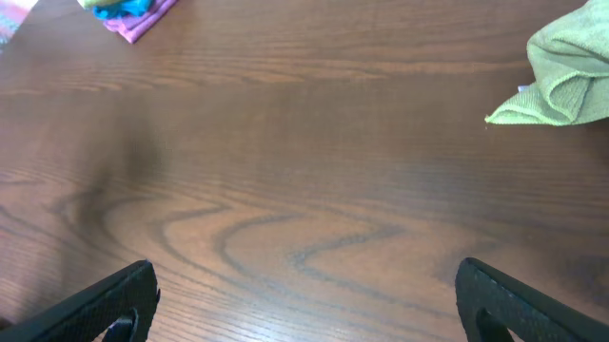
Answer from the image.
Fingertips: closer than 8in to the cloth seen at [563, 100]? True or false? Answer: false
